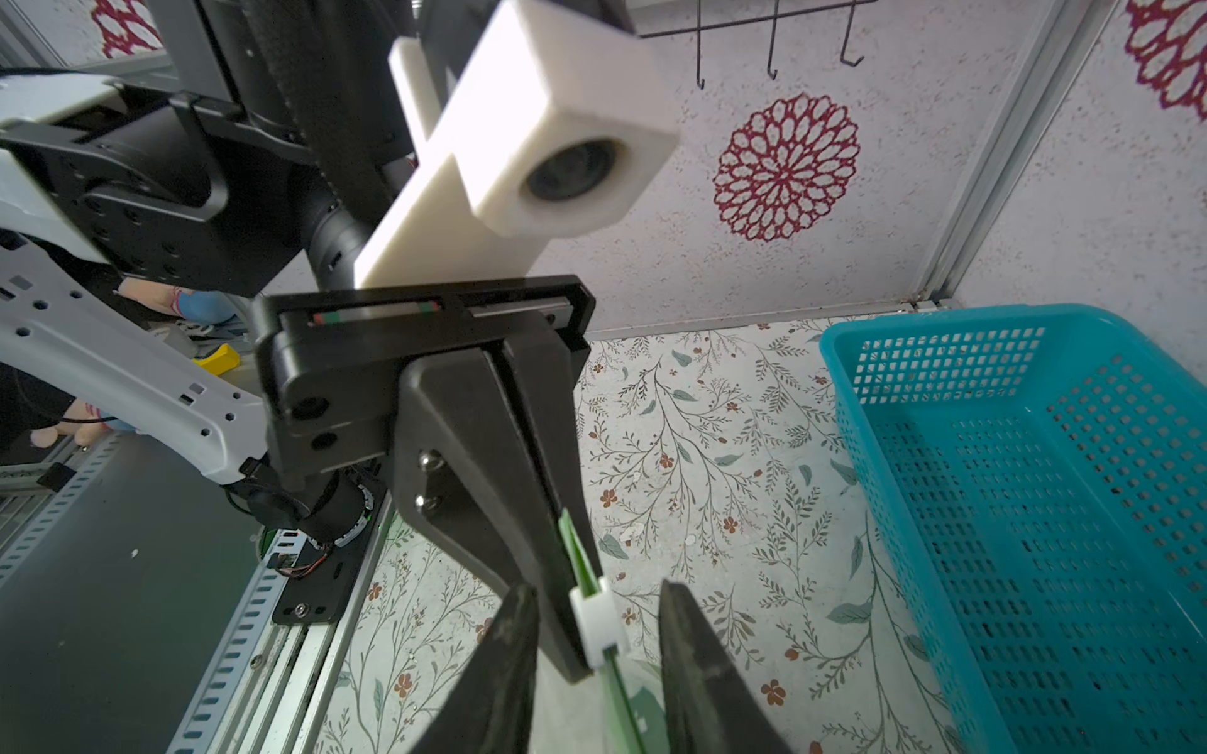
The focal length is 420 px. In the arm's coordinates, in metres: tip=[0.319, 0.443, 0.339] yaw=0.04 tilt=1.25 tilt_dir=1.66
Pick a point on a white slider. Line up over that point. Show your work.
White slider: at (598, 621)
Where the gripper would land: (601, 610)
Gap right in the image ≈ -0.001 m
Gap up in the image ≈ -0.001 m
Image right, in the arm's axes = (cos(yaw), sin(yaw)) = (cos(0.04), sin(0.04)) = (0.999, 0.040)
Image up, in the arm's axes = (-sin(yaw), cos(yaw)) = (-0.040, 0.999)
Move = gap right × image right + gap up × image up = -0.001 × (0.999, 0.040) + (-0.001) × (-0.040, 0.999) = (-0.001, -0.001) m
New position = tip + move = (0.319, 0.443) + (-0.001, -0.001) = (0.318, 0.442) m
Length of the move = √((-0.001)² + (-0.001)²) = 0.001 m
Already lined up (within 0.02 m)? 0.001 < 0.02, so yes
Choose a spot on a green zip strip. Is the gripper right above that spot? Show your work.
Green zip strip: at (575, 550)
Where the gripper would land: (601, 610)
Gap right in the image ≈ -0.006 m
Gap up in the image ≈ 0.012 m
Image right, in the arm's axes = (cos(yaw), sin(yaw)) = (cos(0.04), sin(0.04)) = (0.999, 0.040)
Image up, in the arm's axes = (-sin(yaw), cos(yaw)) = (-0.040, 0.999)
Move = gap right × image right + gap up × image up = -0.006 × (0.999, 0.040) + 0.012 × (-0.040, 0.999) = (-0.006, 0.012) m
New position = tip + move = (0.319, 0.443) + (-0.006, 0.012) = (0.313, 0.455) m
Length of the move = √((-0.006)² + 0.012²) = 0.013 m
Lined up (within 0.02 m)? 0.013 < 0.02, so yes
